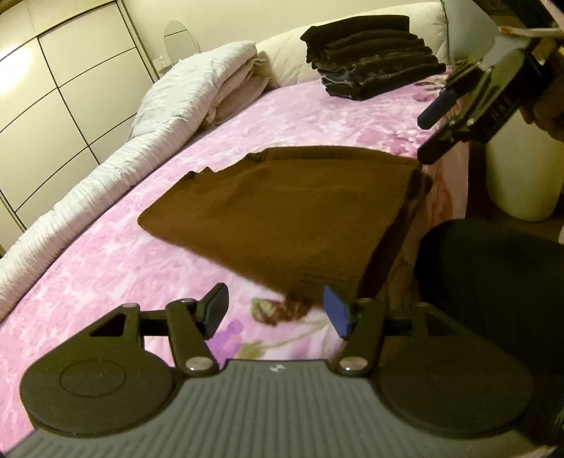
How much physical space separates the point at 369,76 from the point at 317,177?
459mm

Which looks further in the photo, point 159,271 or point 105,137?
point 105,137

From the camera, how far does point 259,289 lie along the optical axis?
257 millimetres

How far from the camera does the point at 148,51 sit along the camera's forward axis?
5.692ft

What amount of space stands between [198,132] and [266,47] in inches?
23.57

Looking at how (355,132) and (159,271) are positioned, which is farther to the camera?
(355,132)

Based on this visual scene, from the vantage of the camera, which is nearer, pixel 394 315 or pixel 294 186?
pixel 394 315

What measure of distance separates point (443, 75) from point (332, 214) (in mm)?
673

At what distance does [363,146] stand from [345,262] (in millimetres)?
257

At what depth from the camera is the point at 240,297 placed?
25.7cm

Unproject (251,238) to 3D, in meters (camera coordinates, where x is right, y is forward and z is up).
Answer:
(-0.031, 0.298, -0.017)

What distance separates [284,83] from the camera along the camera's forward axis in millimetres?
1186

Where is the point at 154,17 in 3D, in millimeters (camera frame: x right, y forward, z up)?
(-1014, 1454, 1688)

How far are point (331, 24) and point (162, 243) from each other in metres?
0.698

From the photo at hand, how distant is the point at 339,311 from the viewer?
0.101 metres

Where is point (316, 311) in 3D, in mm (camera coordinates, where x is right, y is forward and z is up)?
(32, 211, -74)

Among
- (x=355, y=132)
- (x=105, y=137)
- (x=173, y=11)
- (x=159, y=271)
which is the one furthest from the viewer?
(x=105, y=137)

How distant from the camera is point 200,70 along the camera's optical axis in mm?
1001

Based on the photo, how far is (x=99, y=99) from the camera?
1.548 metres

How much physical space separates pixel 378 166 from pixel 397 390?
0.308 m

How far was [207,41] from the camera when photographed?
1431 millimetres

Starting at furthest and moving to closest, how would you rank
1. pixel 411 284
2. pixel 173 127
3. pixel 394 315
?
pixel 173 127 → pixel 411 284 → pixel 394 315

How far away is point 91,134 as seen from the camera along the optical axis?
1552 mm
